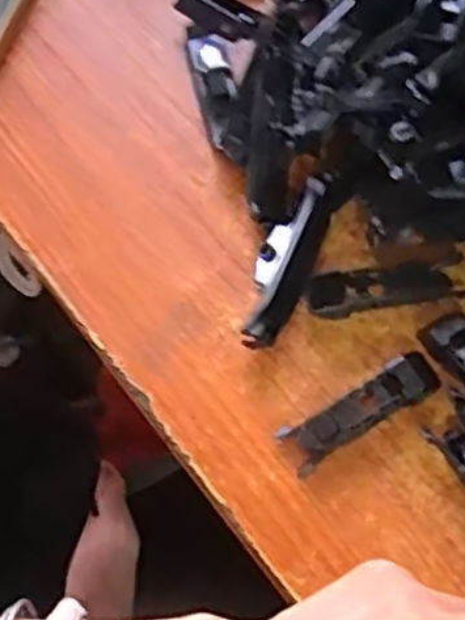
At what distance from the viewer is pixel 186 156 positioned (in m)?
0.393

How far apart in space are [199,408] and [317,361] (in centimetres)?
5.2

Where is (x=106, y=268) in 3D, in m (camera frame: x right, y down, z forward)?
(-0.055, -0.019, 0.372)

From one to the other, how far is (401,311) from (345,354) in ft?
0.100

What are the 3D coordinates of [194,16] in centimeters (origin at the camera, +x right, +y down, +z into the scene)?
(-1.9, -14.7, 41.3)

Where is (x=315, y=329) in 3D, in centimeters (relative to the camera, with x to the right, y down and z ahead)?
(3.5, 0.8, 35.4)

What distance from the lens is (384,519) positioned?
0.320 m

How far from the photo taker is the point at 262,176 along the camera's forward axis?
0.363 m

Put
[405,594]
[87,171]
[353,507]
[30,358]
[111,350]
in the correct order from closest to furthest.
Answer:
[405,594]
[353,507]
[111,350]
[87,171]
[30,358]

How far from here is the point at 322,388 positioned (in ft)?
1.125

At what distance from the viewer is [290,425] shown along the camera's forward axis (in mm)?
337

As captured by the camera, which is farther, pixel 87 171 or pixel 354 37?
pixel 87 171

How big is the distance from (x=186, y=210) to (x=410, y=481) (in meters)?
0.155

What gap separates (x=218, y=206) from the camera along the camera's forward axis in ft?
1.247

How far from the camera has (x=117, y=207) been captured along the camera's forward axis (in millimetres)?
384

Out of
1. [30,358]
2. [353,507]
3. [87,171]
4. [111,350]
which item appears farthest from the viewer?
[30,358]

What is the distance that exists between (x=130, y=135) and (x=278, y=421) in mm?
157

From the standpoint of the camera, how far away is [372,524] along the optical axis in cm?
32.0

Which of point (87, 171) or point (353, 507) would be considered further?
point (87, 171)

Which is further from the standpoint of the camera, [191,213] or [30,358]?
[30,358]

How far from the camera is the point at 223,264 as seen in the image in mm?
369

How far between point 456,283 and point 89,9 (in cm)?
23.8

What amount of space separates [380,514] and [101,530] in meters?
0.313
